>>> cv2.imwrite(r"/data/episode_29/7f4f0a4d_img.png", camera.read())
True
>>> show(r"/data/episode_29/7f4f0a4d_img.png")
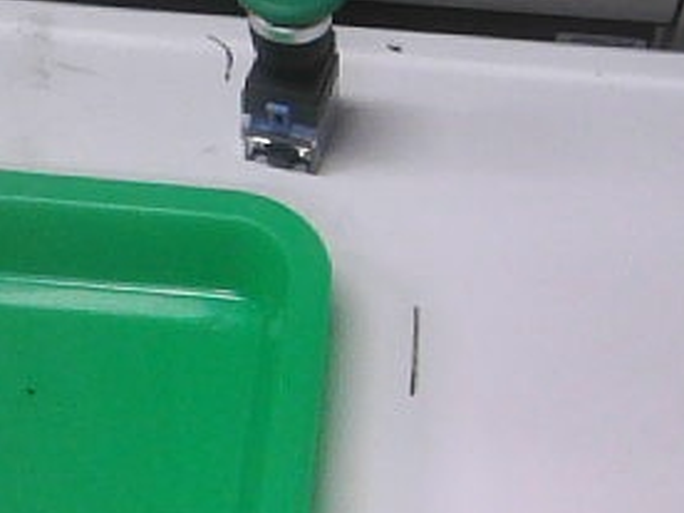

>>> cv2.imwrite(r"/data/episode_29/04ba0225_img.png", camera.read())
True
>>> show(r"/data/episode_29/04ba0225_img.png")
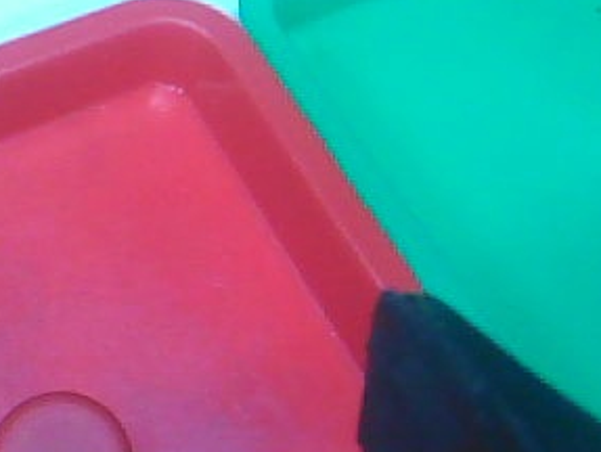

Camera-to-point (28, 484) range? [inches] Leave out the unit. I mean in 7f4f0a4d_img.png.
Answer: 14.8
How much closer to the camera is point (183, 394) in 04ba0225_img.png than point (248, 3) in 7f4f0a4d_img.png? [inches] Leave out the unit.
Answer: 2.5
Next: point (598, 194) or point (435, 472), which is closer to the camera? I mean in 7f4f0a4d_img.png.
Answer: point (435, 472)
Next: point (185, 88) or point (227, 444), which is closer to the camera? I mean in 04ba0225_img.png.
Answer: point (227, 444)
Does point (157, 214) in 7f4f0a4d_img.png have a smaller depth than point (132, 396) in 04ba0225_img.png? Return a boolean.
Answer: false
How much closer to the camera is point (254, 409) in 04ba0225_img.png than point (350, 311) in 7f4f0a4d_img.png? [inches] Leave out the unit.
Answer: 2.7
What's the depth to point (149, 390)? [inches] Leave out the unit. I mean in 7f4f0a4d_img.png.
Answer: 15.7
